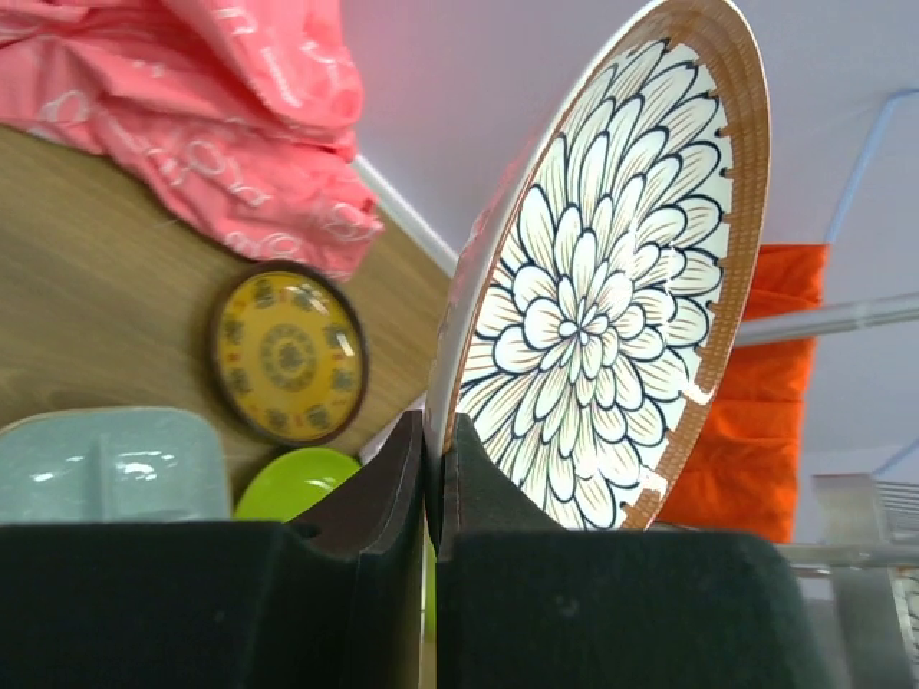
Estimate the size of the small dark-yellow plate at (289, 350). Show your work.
Real span ≈ 14.5 cm
Edges: (230, 293), (353, 416)
Span in pixels = sqrt((353 - 230)^2 + (416 - 293)^2) = 174 px
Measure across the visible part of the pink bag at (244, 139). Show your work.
Real span ≈ 22.6 cm
Edges: (48, 139), (353, 139)
Span in pixels = 353 - 48 = 305 px
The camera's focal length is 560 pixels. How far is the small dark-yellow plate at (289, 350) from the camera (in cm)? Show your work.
Distance from the camera = focal length * real span / span in pixels = 560 * 14.5 / 174 = 46.7 cm
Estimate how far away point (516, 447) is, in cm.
19.2
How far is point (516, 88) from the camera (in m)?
0.498
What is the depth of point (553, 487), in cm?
21.5
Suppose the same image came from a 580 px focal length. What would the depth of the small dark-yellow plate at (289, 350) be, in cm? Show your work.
Distance from the camera = focal length * real span / span in pixels = 580 * 14.5 / 174 = 48.3 cm
